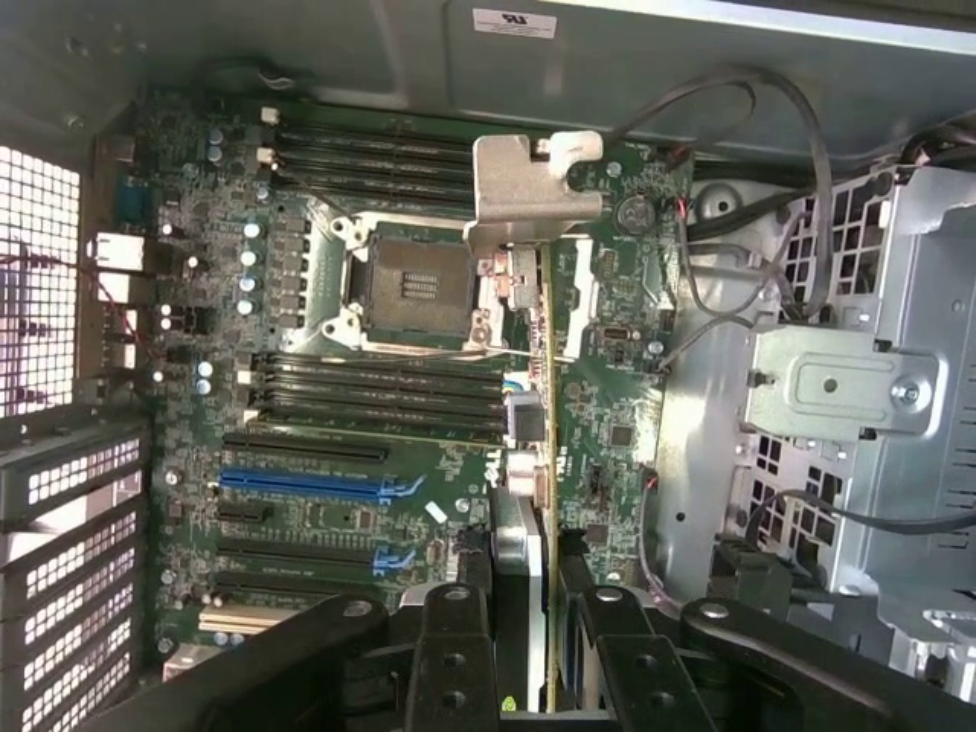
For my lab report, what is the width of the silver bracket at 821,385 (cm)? Close to 4.8 cm.
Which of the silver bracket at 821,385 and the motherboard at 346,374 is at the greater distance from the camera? The motherboard lies farther out.
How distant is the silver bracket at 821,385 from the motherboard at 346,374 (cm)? It's about 23.5 cm.
